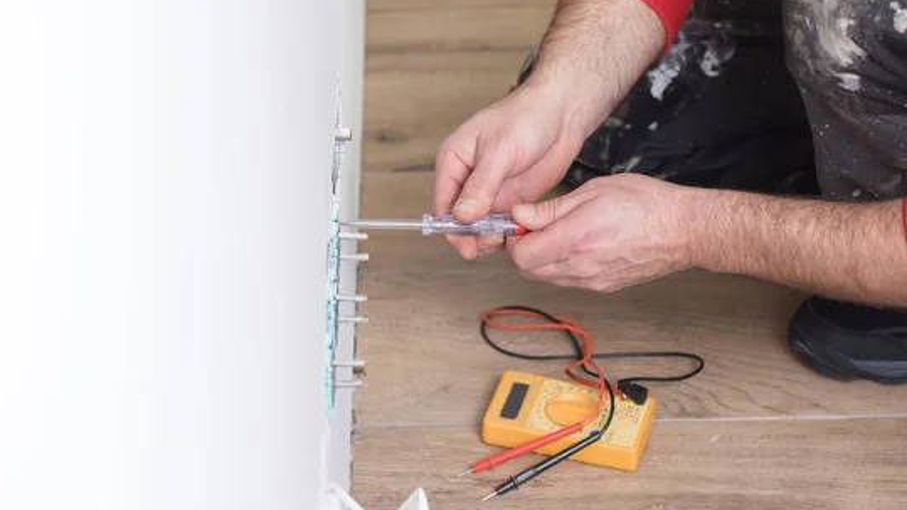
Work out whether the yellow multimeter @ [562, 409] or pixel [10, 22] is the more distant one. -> The yellow multimeter @ [562, 409] is the more distant one.
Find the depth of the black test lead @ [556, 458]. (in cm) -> About 135.8 centimetres from the camera.
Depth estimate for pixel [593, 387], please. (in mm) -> Somewhere near 1415 millimetres.
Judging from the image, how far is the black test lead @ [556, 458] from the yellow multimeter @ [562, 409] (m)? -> 0.049 metres
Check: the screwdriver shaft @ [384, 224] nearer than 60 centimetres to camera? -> no
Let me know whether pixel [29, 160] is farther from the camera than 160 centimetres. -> no
